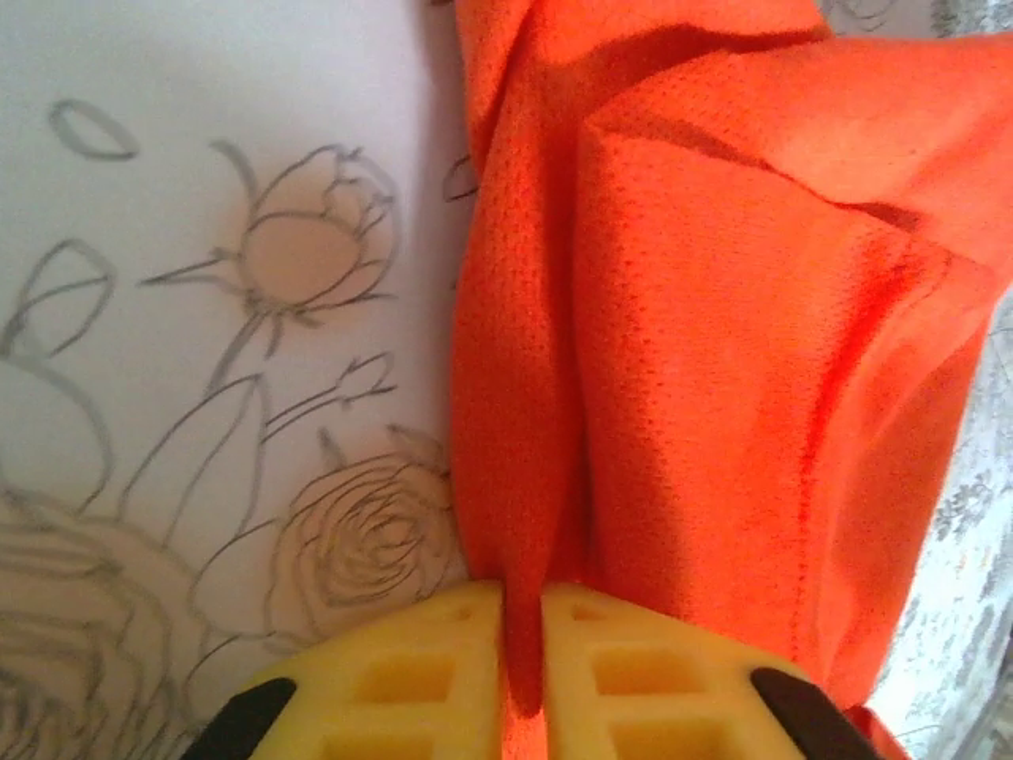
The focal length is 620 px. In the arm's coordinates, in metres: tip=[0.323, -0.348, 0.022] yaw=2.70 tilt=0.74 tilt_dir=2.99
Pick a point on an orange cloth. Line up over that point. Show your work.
Orange cloth: pixel (739, 260)
Spot straight below the gripper: (503, 593)
Gap right in the image ≈ 0.042 m
Gap up in the image ≈ 0.050 m
Image right, in the arm's axes = (cos(yaw), sin(yaw)) = (cos(2.70), sin(2.70)) = (-0.904, 0.427)
Image up, in the arm's axes = (-sin(yaw), cos(yaw)) = (-0.427, -0.904)
Move = gap right * image right + gap up * image up = 0.042 * (-0.904, 0.427) + 0.050 * (-0.427, -0.904) = (-0.059, -0.027) m
Target = tip + move = (0.323, -0.348) + (-0.059, -0.027) = (0.264, -0.375) m
Distance to move = sqrt((-0.059)^2 + (-0.027)^2) = 0.065 m
Lined up before the move (within 0.02 m)? 0.065 >= 0.02, so no
